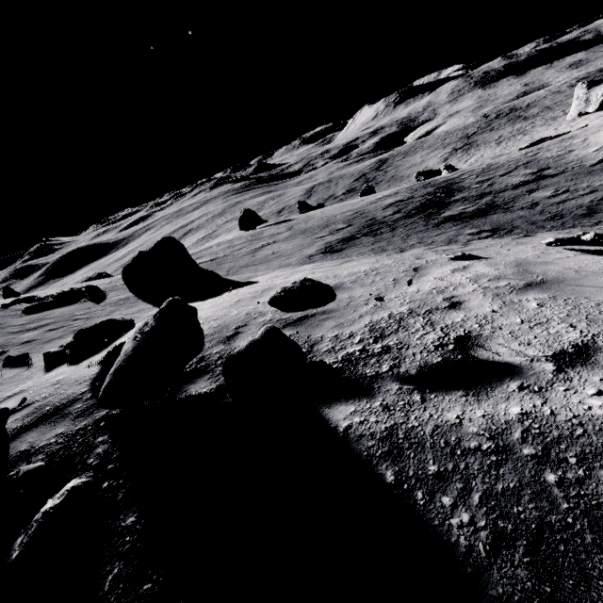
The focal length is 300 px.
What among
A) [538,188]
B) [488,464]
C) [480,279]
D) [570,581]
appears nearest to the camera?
[570,581]

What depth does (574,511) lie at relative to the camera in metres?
1.99

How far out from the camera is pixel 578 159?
18.0 m

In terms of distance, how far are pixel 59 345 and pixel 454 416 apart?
10130 mm

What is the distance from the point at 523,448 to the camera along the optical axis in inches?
92.6

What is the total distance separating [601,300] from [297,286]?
170 inches

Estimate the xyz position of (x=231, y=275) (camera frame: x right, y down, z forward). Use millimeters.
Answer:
(-3223, -1190, 13844)

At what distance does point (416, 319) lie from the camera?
4.88 metres

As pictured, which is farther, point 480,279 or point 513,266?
point 513,266

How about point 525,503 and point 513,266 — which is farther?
point 513,266

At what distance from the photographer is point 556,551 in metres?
1.88

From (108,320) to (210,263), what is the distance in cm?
1060

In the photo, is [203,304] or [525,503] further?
[203,304]

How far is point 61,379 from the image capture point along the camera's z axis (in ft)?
20.1

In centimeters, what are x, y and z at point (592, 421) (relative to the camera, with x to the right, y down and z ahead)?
(226, 93, 235)

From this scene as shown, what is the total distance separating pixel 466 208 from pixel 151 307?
15.6m

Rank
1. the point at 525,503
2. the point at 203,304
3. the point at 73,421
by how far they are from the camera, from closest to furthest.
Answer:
1. the point at 525,503
2. the point at 73,421
3. the point at 203,304

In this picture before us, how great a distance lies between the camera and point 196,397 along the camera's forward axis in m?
4.25

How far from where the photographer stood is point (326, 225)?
65.2ft

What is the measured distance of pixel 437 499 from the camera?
2.26 m

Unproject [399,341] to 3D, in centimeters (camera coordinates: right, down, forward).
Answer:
(140, 57, 432)

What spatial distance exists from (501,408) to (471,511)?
928mm

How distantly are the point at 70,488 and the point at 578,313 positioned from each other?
20.9 feet
